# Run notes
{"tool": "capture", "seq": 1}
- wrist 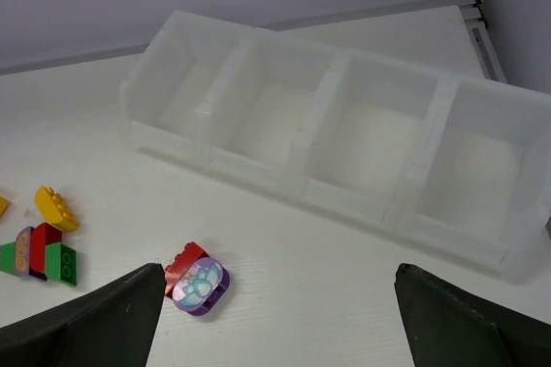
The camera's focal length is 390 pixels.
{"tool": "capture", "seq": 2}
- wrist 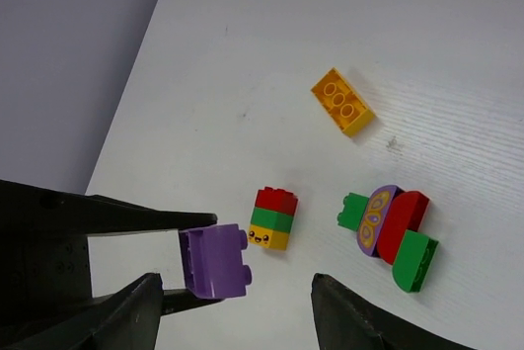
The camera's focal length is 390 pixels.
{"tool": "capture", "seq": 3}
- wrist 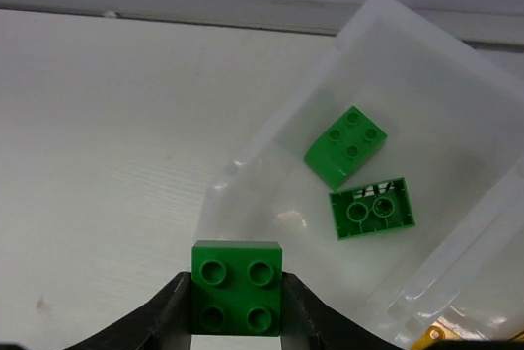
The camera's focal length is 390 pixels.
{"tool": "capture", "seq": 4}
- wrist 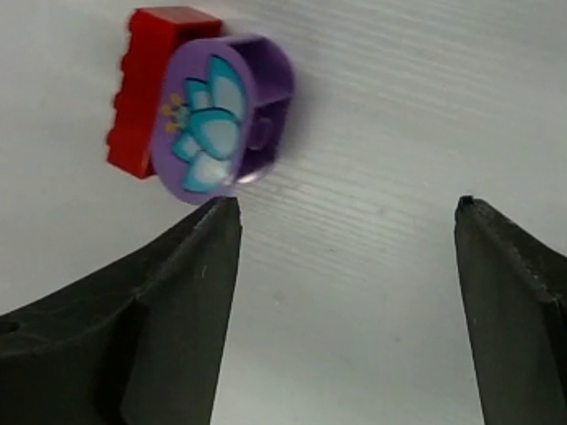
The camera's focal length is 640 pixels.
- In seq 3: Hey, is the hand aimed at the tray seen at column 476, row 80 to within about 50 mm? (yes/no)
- No
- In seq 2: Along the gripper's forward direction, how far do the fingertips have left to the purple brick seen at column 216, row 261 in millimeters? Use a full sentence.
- The approach-axis offset between the TCP and the purple brick seen at column 216, row 261 is 17 mm.
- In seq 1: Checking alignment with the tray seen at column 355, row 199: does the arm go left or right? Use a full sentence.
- The lateral correction needed for the tray seen at column 355, row 199 is to the right.
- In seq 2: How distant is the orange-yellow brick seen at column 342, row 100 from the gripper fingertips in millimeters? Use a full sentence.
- Measured from the fingertips, the orange-yellow brick seen at column 342, row 100 is 293 mm away.
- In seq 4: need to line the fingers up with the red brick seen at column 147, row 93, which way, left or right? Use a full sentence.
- Aligning the TCP with the red brick seen at column 147, row 93 requires a shift to the left.
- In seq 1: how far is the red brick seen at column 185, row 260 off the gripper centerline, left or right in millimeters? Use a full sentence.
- To line the gripper up with the red brick seen at column 185, row 260, it needs to move 101 mm to the left.
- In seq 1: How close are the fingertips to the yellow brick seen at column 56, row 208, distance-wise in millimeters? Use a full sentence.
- The distance from the fingertips to the yellow brick seen at column 56, row 208 is 414 mm.
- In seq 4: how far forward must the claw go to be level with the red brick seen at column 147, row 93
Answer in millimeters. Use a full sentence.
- Looking down the gripper's axis, the fingertips are behind the red brick seen at column 147, row 93 by 81 mm.
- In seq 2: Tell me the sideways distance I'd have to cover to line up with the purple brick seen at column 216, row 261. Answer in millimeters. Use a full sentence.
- The side offset from the fingertips to the purple brick seen at column 216, row 261 works out to 8 mm to the left.
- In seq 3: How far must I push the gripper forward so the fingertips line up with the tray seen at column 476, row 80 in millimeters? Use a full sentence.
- Projected onto the approach axis, the distance from the fingertips to the tray seen at column 476, row 80 comes to 100 mm.
